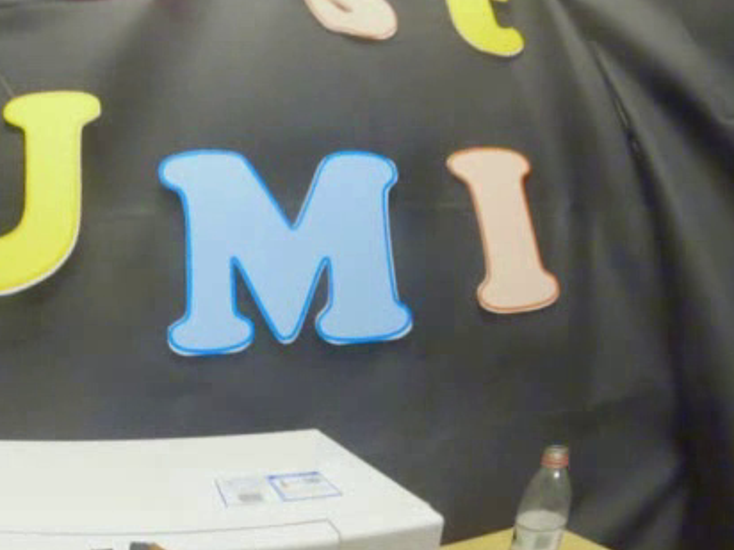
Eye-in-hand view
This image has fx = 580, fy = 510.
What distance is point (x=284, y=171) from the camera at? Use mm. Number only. 865
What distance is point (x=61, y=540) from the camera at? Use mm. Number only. 284
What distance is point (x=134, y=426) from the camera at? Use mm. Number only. 693
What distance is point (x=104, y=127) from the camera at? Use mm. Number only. 755
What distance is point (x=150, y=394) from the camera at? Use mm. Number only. 710
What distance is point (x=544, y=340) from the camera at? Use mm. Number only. 1009
